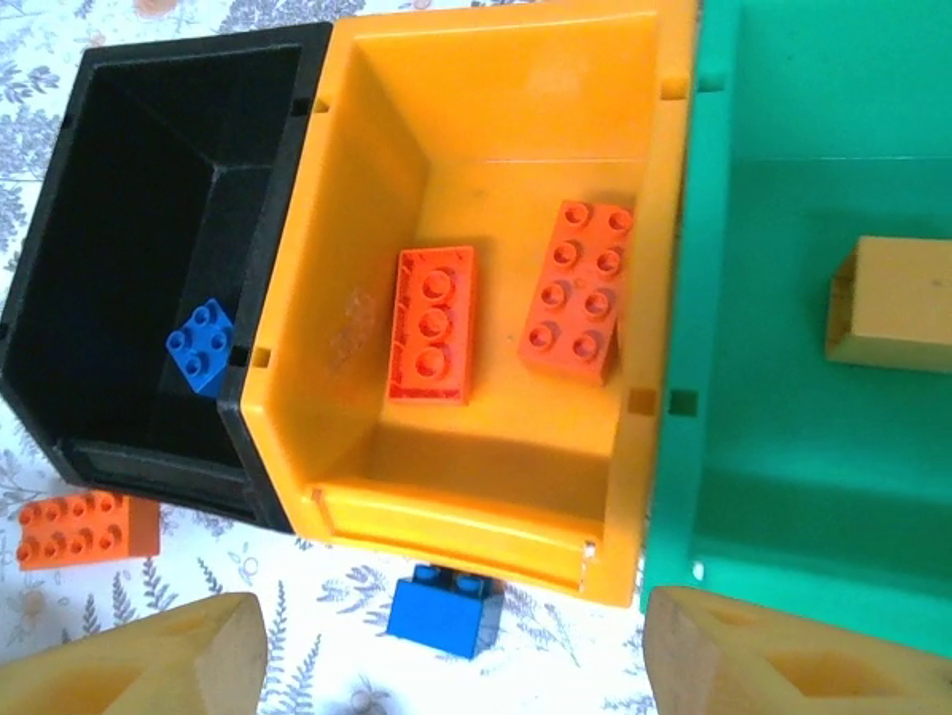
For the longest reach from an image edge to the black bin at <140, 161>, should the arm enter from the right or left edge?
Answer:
Right.
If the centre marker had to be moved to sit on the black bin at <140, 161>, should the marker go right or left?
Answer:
Left.
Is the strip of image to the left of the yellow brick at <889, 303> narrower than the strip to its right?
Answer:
No.
